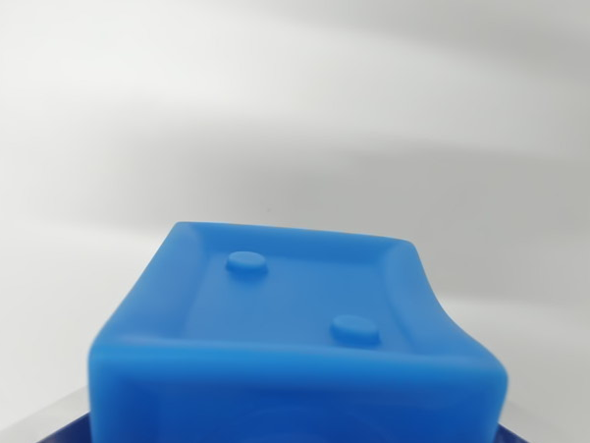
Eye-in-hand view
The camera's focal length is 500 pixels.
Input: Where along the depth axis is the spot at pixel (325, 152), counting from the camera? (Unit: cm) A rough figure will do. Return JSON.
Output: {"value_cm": 18}
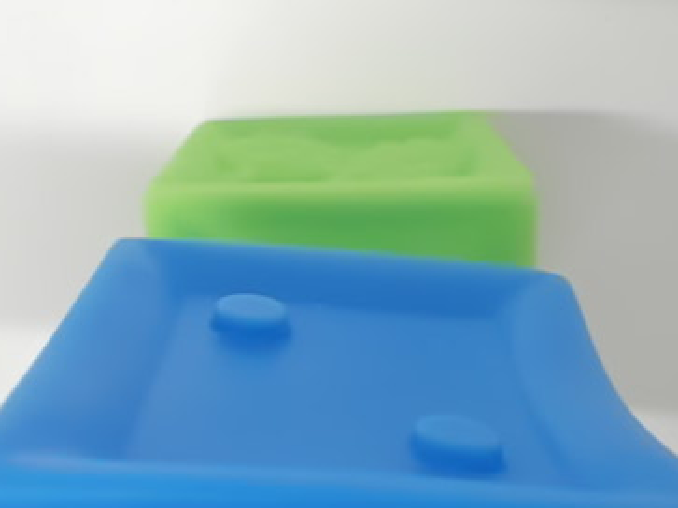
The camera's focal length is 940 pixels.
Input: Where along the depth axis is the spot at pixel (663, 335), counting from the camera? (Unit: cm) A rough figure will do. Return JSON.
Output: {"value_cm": 19}
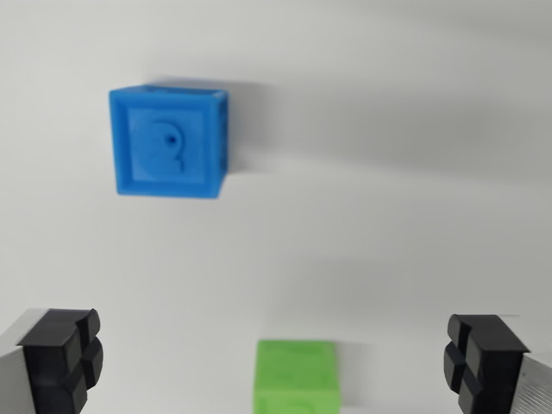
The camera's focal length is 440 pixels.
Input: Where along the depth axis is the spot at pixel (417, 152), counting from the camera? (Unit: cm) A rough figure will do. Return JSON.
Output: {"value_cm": 28}
